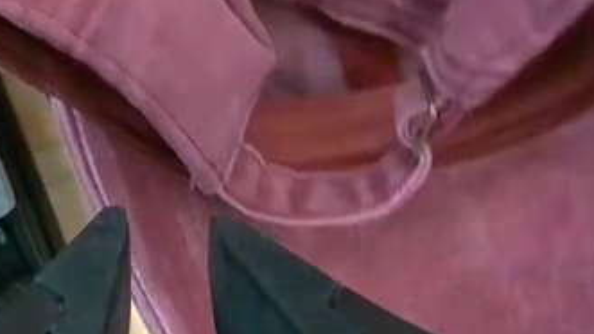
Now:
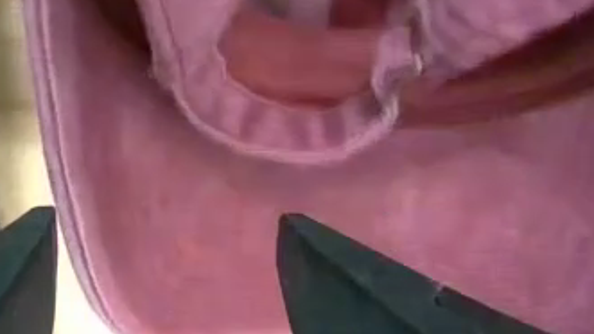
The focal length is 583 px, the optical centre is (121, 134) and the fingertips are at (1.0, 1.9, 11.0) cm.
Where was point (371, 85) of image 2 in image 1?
[398, 138]
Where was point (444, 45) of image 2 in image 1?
[449, 89]
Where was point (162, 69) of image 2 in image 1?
[201, 179]
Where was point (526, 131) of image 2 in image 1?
[566, 143]
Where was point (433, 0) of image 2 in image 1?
[433, 49]
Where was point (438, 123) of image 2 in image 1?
[478, 154]
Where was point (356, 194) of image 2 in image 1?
[422, 239]
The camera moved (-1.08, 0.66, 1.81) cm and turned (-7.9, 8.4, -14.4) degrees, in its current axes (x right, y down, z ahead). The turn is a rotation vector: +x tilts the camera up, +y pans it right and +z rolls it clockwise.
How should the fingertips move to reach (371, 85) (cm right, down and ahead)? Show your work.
Match in image 1: (398, 138)
Lens distortion: small
Corrected for the turn = (398, 138) rotated by (7.9, -8.4, 14.4) degrees = (301, 115)
Disparity in x = 301 - 371 = -70 px
Pixels from centre = 301 - 121 = 180 px
Depth = (focal length × move right - pixels from centre × move ahead) / disparity = (583 × (-1.08) - 180 × 1.81) / (-70) = (-629.64 - 325.8) / (-70) = -955.44 / (-70) = 13.6 cm
Right of the camera = (x - centre x) × depth / focal length = (371 - 121) × 13.6 / 583 = 5.8 cm
Down from the camera = (y - centre y) × depth / focal length = (85 - 134) × 13.6 / 583 = -1.1 cm
Offset = (right, down, depth) - fingertips = (5.8, -1.1, 13.6) - (1.0, 1.9, 11.0) = (4.8, -3.0, 2.6) cm
Between the fingers? no
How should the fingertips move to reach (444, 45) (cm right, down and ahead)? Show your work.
Match in image 1: (449, 89)
Lens distortion: small
Corrected for the turn = (449, 89) rotated by (7.9, -8.4, 14.4) degrees = (358, 82)
Disparity in x = 358 - 444 = -86 px
Pixels from centre = 358 - 121 = 237 px
Depth = (focal length × move right - pixels from centre × move ahead) / disparity = (583 × (-1.08) - 237 × 1.81) / (-86) = (-629.64 - 428.97) / (-86) = -1058.61 / (-86) = 12.3 cm
Right of the camera = (x - centre x) × depth / focal length = (444 - 121) × 12.3 / 583 = 6.8 cm
Down from the camera = (y - centre y) × depth / focal length = (45 - 134) × 12.3 / 583 = -1.9 cm
Offset = (right, down, depth) - fingertips = (6.8, -1.9, 12.3) - (1.0, 1.9, 11.0) = (5.8, -3.8, 1.3) cm
Between the fingers? no
